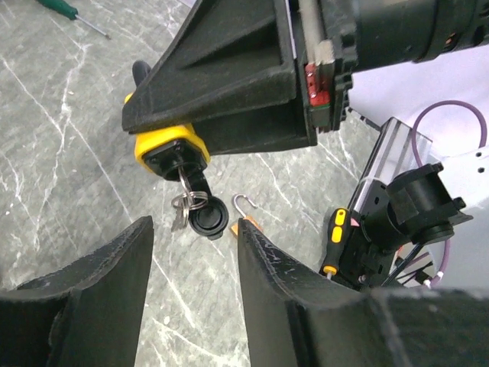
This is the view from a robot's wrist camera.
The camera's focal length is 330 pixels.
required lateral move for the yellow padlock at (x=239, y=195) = Right.
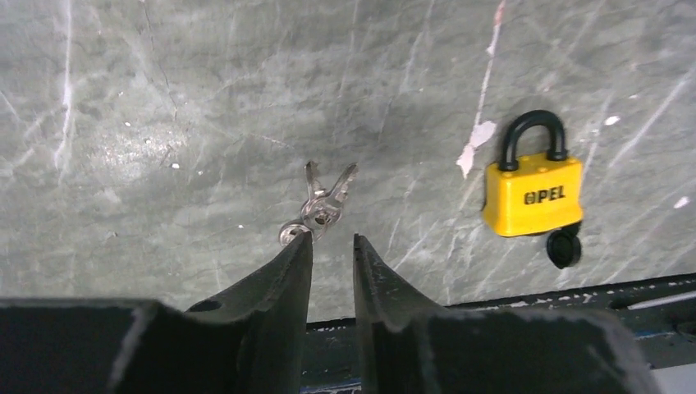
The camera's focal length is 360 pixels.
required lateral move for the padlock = Right.
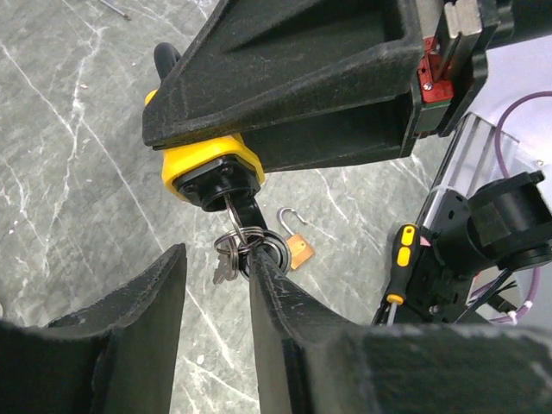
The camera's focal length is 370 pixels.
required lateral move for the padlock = Right.
